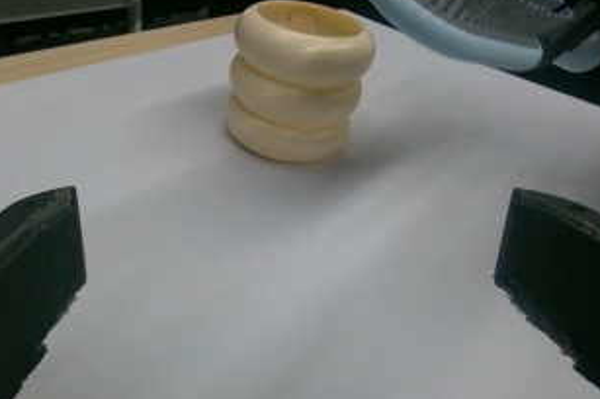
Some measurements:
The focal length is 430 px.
1. Scanning sideways across the image, starting from which edge, left or right, would the brush at (x=491, y=32) turn up sooner?
a. left
b. right
b.
2. Taking x to grow rightward, would the offset dx = x_object - x_centre for the brush at (x=491, y=32) be negative or positive?
a. positive
b. negative
a.
